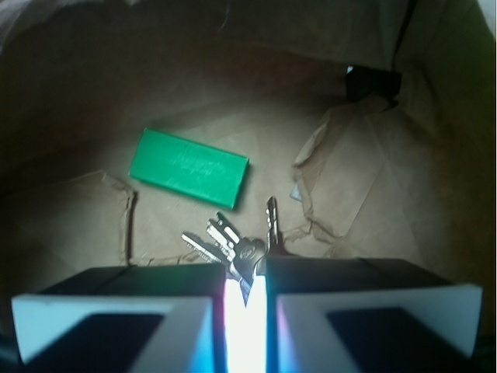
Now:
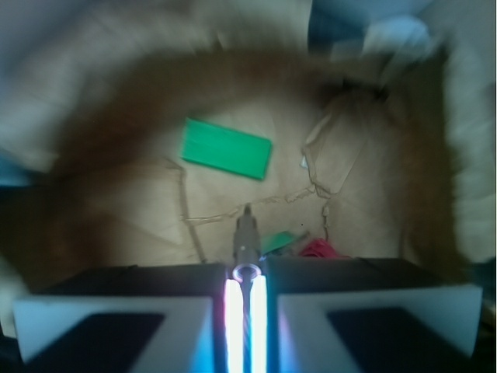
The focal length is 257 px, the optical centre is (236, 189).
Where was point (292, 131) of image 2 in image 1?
[280, 151]
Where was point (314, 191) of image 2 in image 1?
[309, 232]
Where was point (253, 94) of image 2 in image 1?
[230, 103]
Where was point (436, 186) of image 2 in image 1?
[491, 224]
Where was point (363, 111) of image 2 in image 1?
[375, 126]
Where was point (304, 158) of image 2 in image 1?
[296, 186]
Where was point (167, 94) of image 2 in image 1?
[119, 96]
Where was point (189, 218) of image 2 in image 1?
[134, 258]
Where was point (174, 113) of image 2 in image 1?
[131, 122]
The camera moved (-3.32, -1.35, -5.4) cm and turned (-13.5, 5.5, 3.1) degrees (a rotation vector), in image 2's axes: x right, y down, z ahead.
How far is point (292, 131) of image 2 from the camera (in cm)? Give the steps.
In image 1: (280, 151)
Lens distortion: small
Corrected for the turn = (280, 151) rotated by (13.5, -5.5, -3.1) degrees = (253, 85)
Parallax in y = 85 - 131 = -46 px
Pixels from centre = 85 - 189 = -104 px
Depth = (focal length · move down - pixels from centre · move ahead) / parallax = (257 · (-1.35) - (-104) · (-5.4)) / (-46) = (-346.95 - 561.6) / (-46) = -908.55 / (-46) = 19.8 cm
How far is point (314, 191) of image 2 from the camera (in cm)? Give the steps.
In image 1: (309, 232)
Lens distortion: small
Corrected for the turn = (309, 232) rotated by (13.5, -5.5, -3.1) degrees = (283, 168)
Parallax in x = 283 - 314 = -31 px
Pixels from centre = 283 - 236 = 47 px
Depth = (focal length · move right - pixels from centre · move ahead) / parallax = (257 · (-3.32) - 47 · (-5.4)) / (-31) = (-853.24 - (-253.8)) / (-31) = -599.44 / (-31) = 19.3 cm
